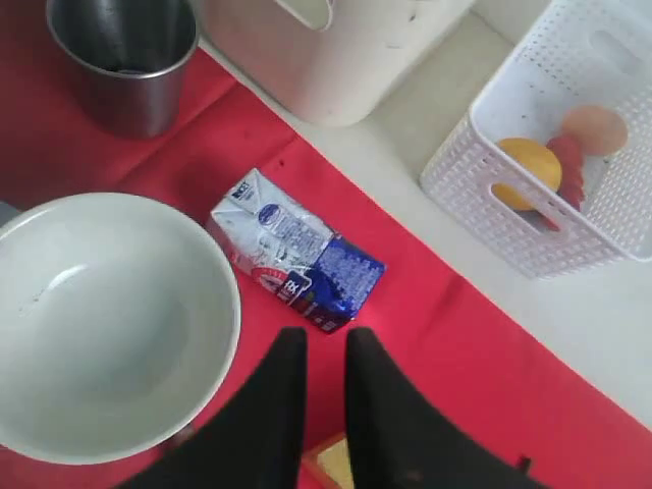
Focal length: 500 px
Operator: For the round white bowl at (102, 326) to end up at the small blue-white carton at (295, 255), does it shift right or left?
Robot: right
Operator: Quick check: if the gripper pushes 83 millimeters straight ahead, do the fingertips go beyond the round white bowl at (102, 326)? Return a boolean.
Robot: false
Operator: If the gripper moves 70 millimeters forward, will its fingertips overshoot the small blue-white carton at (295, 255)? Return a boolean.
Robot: false
